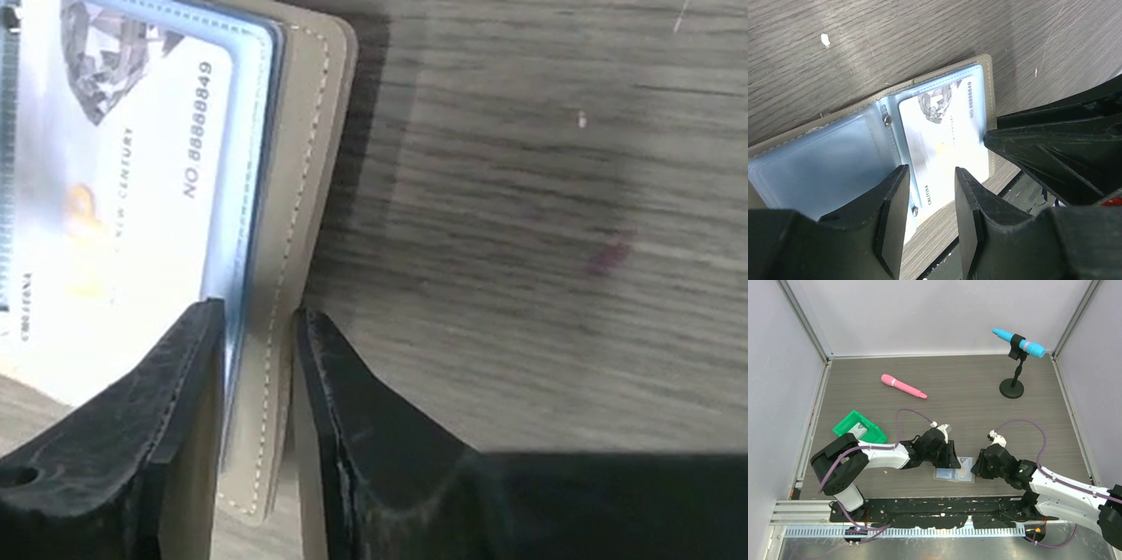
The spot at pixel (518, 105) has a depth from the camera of 5.3 inches.
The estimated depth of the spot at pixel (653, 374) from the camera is 5.6 inches.
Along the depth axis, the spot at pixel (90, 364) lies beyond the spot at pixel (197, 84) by 1.4 inches.
